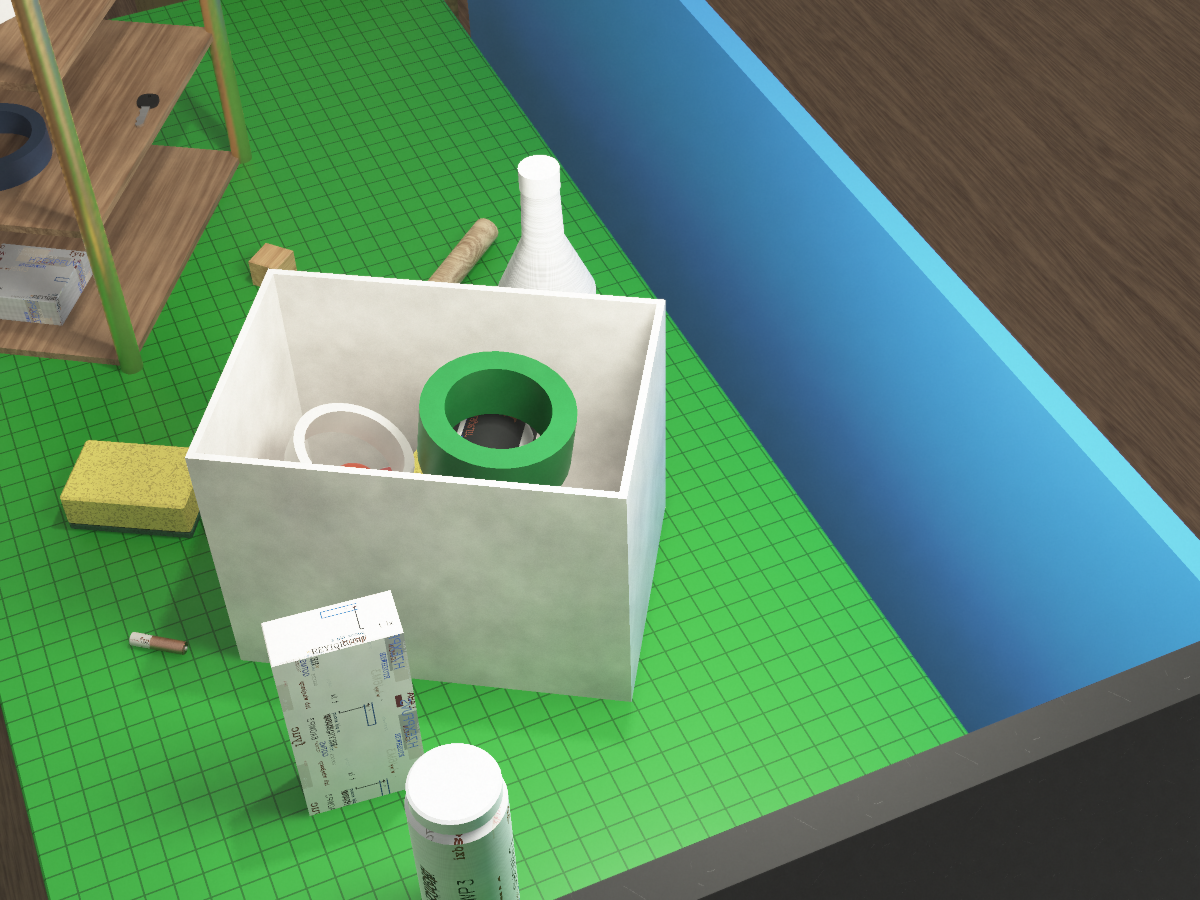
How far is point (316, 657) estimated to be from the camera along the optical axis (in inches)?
44.62

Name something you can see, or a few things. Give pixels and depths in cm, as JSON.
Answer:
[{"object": "battery", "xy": [158, 643], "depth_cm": 134.9}, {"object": "block", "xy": [270, 260], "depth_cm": 163.7}]

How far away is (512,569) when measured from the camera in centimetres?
122.2

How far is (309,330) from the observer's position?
136.1cm

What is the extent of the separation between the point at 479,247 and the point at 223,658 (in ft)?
1.631

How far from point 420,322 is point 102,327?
1.378 ft

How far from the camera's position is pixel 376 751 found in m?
1.220

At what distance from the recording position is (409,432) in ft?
4.677

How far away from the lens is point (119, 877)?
121.8 cm

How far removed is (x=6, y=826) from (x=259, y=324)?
3.713 ft

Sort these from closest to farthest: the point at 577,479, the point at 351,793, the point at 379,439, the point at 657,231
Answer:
the point at 351,793, the point at 379,439, the point at 577,479, the point at 657,231

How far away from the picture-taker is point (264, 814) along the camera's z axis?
1.251 metres

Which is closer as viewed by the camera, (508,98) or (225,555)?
(225,555)

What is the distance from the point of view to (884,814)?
0.614m

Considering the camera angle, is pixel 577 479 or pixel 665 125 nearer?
pixel 577 479

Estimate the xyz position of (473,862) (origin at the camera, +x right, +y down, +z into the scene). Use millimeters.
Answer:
(-78, 255, 1095)

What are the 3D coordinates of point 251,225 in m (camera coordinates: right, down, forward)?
(-0.339, -0.218, 1.723)

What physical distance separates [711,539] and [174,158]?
736 millimetres
